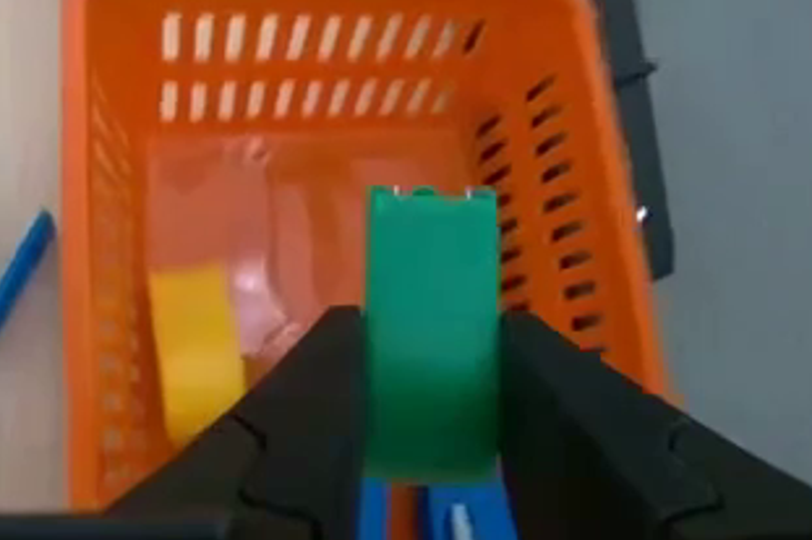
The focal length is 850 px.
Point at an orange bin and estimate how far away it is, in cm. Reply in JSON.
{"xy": [406, 76], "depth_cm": 21.1}
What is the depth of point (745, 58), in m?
1.348
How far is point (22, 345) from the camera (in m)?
0.198
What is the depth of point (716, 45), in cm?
134.4
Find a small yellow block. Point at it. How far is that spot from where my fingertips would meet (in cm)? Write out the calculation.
Where the fingertips would meet: pixel (433, 343), depth ≈ 10.9 cm
Small yellow block: pixel (197, 335), depth ≈ 18.4 cm
Forward = object depth - fingertip depth = 18.4 - 10.9 = 7.5 cm
Right of the fingertips ≈ -4.4 cm
Down from the fingertips ≈ 1.1 cm
Straight-line distance = √(forward² + right² + down²) = √(7.5² + (-4.4)² + 1.1²) = 8.8 cm
